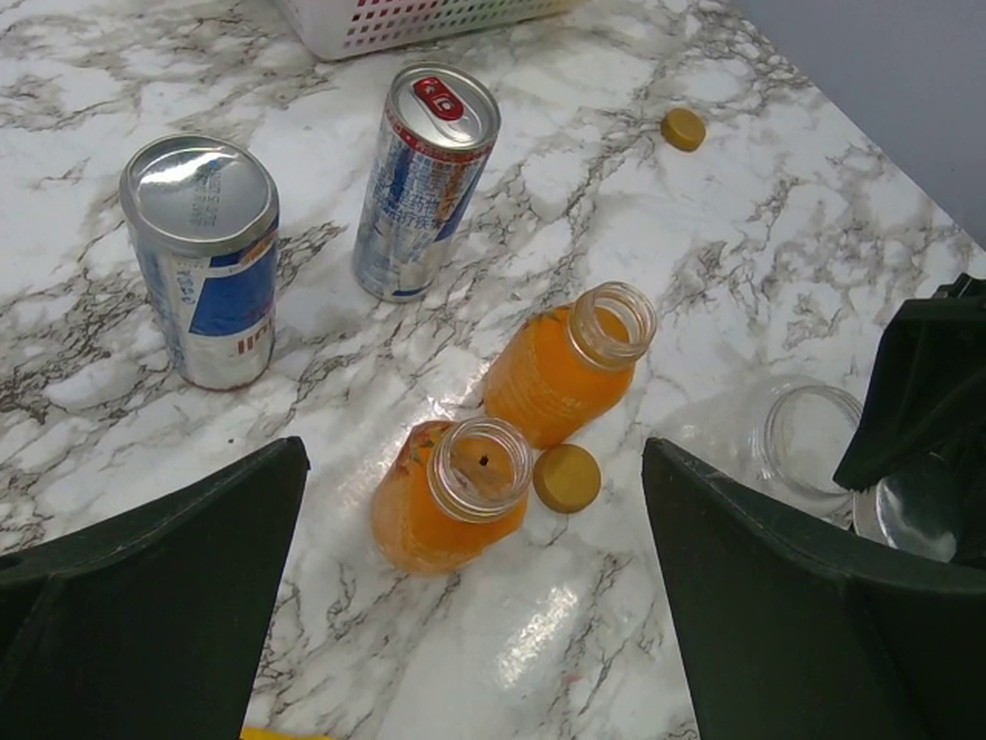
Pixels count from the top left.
Q1. Seen from the camera, in which direction would pushing the silver lid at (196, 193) sideways first bring it nearer to the jar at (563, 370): right or left?
A1. Right

Q2. Which side edge of the image is the silver lid not nearer to than the jar, right or left?
A2. Right

